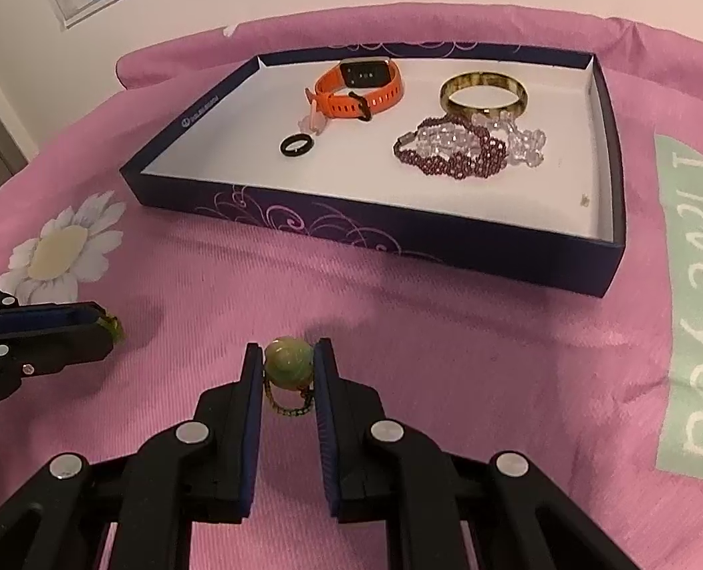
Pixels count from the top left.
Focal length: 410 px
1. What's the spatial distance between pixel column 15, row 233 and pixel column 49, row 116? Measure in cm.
89.4 centimeters
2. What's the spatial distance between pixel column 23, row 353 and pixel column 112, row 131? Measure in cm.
36.0 centimeters
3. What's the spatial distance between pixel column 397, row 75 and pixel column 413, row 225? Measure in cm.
15.8 centimeters
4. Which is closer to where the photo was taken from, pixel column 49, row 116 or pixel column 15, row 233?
Pixel column 15, row 233
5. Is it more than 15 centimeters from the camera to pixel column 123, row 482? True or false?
False
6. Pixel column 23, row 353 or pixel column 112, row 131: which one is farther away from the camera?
Pixel column 112, row 131
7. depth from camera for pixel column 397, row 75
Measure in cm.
26.5 centimeters
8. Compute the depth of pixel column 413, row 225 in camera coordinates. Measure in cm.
16.7 centimeters
